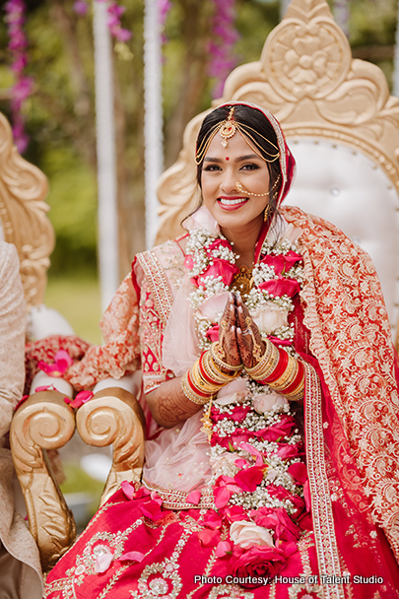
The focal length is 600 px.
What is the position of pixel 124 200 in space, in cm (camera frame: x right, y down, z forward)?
(-71, -94, 568)

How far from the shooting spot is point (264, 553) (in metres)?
1.50

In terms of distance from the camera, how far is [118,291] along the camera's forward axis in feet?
6.89

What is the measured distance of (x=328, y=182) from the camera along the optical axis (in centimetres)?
241

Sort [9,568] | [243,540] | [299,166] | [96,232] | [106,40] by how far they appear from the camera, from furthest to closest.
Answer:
[96,232] → [106,40] → [299,166] → [9,568] → [243,540]

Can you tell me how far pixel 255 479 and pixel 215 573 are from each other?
0.97 ft

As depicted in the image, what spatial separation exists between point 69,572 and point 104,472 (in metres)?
2.25

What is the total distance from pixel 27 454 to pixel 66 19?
4.72m

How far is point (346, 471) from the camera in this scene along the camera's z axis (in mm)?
1658

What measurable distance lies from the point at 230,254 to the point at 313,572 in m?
0.96

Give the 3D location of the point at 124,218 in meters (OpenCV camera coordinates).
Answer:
(-0.71, -0.77, 5.65)

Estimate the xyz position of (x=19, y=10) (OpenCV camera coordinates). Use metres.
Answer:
(-1.46, -2.35, 4.86)

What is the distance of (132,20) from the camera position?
6.17 metres

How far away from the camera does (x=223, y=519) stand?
5.64 feet

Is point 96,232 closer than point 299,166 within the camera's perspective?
No

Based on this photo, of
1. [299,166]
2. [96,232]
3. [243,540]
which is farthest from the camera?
[96,232]

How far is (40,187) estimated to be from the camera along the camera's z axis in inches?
102

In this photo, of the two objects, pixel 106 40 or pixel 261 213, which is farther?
pixel 106 40

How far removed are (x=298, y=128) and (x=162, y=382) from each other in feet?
3.92

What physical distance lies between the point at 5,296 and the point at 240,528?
1.10 meters

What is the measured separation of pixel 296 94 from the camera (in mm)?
2428

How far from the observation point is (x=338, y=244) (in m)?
1.93

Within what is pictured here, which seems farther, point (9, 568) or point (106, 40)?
point (106, 40)
